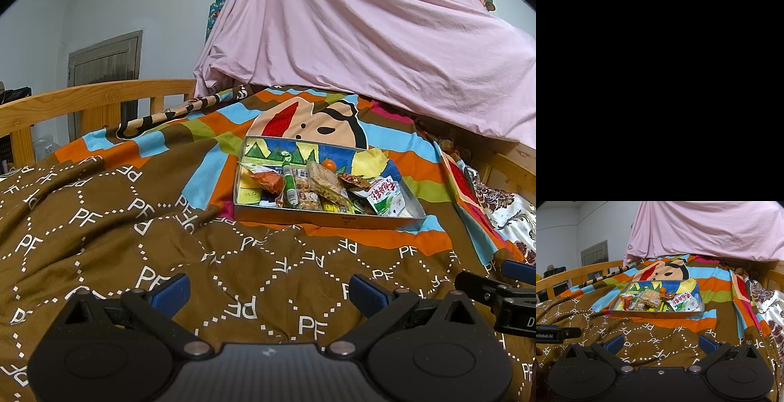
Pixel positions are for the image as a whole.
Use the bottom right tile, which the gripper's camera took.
Checking: how far is the shallow silver box at (x=655, y=315) from the pink sheet at (x=706, y=229)? Tell me briefly.
=> Straight line: 63.6 cm.
I'd like to know which is nearer the camera: the shallow silver box at (x=655, y=315) or the brown patterned blanket at (x=644, y=335). Tell me briefly.
=> Should be the brown patterned blanket.
Which object has the greater depth, the small orange ball at (x=662, y=290) or the orange packet at (x=627, y=301)? Tell me briefly.
=> The small orange ball lies farther out.
Which is farther away in this picture, the pink sheet at (x=706, y=229) or the point at (x=572, y=253)? Tell me briefly.
=> I think the point at (x=572, y=253).
Tell me if the point at (x=646, y=215) is farther away than the point at (x=723, y=273). Return a boolean.
=> true
closest to cam between the point at (x=603, y=217) and the point at (x=574, y=294)? Tell me briefly.
=> That would be the point at (x=574, y=294).
